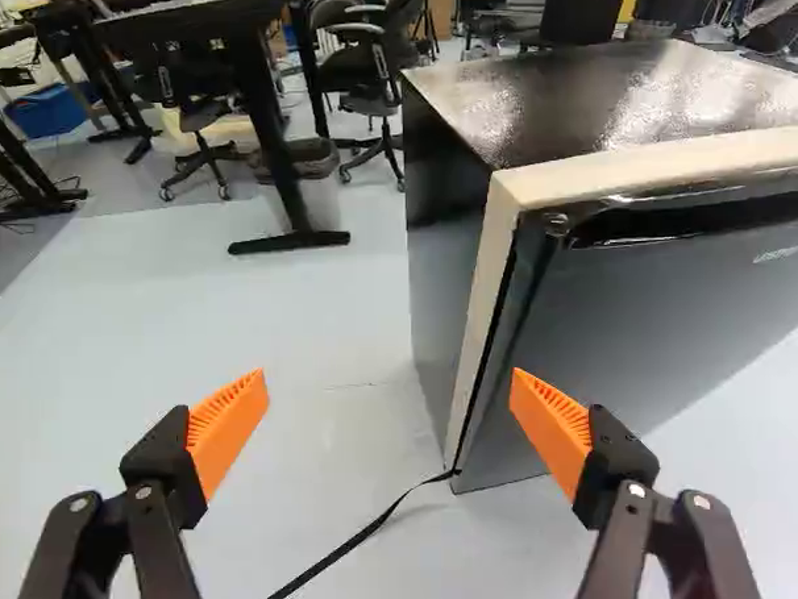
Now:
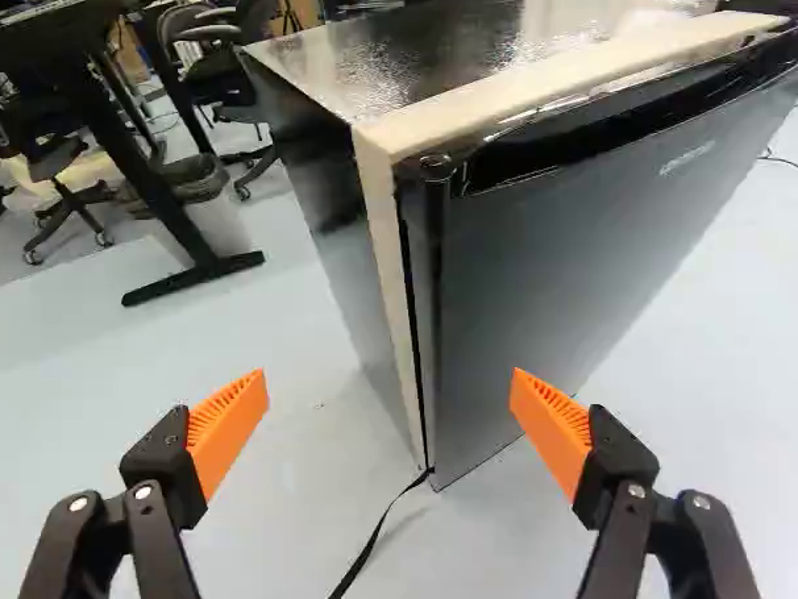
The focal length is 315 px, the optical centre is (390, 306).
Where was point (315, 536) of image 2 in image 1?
[337, 494]
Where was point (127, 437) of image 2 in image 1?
[207, 362]
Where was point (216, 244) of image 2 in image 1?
[314, 218]
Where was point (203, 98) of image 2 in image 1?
[336, 88]
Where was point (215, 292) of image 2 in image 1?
[302, 260]
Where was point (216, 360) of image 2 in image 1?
[290, 318]
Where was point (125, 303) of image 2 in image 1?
[230, 251]
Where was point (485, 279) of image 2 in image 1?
[567, 315]
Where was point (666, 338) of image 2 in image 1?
[741, 426]
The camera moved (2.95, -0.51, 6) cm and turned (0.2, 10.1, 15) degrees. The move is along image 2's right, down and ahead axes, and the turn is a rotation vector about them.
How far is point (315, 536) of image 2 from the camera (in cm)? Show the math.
In image 1: (337, 494)
Lens distortion: small
Without the rotation = (337, 494) rotated by (-0.2, -10.1, -15) degrees = (332, 516)
Shift in y = 516 - 536 = -20 px
Pixels from centre = 516 - 306 = 210 px
Depth = (focal length * move down - pixels from centre * move ahead) / shift = (315 * (-0.51) - 210 * 6) / (-20) = (-160.65 - 1260) / (-20) = -1420.65 / (-20) = 71.0 cm
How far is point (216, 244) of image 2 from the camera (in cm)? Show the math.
In image 1: (314, 218)
Lens distortion: small
Without the rotation = (314, 218) rotated by (-0.2, -10.1, -15) degrees = (231, 245)
Shift in x = 231 - 216 = 15 px
Pixels from centre = 231 - 390 = -159 px
Depth = (focal length * move right - pixels from centre * move ahead) / shift = (315 * 2.95 - (-159) * 6) / 15 = (929.25 - (-954)) / 15 = 1883.25 / 15 = 125.5 cm
